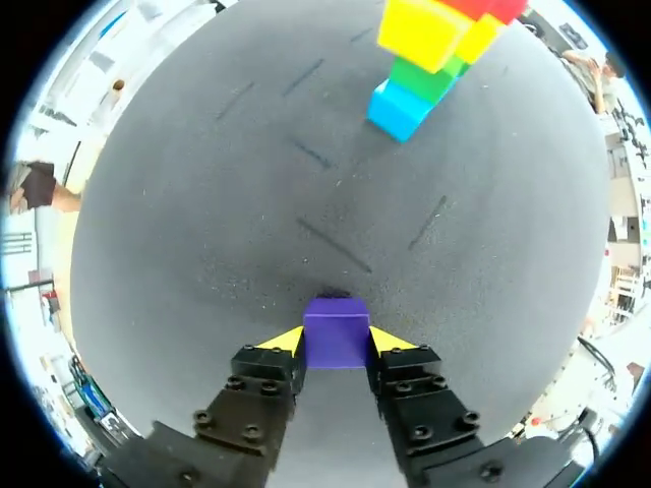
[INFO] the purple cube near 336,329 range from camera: 9.8 cm
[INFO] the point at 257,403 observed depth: 5.5 cm
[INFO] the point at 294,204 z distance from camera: 12.5 cm
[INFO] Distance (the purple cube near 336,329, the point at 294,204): 7.5 cm
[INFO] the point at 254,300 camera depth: 12.8 cm
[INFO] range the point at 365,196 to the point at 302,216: 3.9 cm
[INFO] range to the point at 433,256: 12.7 cm
